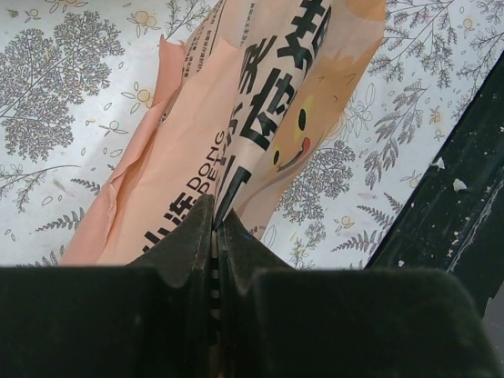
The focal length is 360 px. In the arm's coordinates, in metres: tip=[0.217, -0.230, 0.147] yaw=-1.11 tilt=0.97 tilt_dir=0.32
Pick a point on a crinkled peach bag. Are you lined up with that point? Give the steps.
Crinkled peach bag: pixel (258, 86)
Spot straight below the gripper: (184, 199)
Error right in the picture ≈ 0.007 m
Error up in the picture ≈ 0.040 m
Picture right, in the arm's axes = (cos(yaw), sin(yaw)) = (cos(-1.11), sin(-1.11)) = (0.445, -0.896)
Picture up, in the arm's axes = (-sin(yaw), cos(yaw)) = (0.896, 0.445)
Move = error right × picture right + error up × picture up = 0.007 × (0.445, -0.896) + 0.040 × (0.896, 0.445) = (0.039, 0.012) m
Goal = tip + move = (0.217, -0.230) + (0.039, 0.012) = (0.256, -0.218) m
Length of the move = √(0.039² + 0.012²) = 0.041 m
Lined up (within 0.02 m)? 0.041 ≥ 0.02, so no
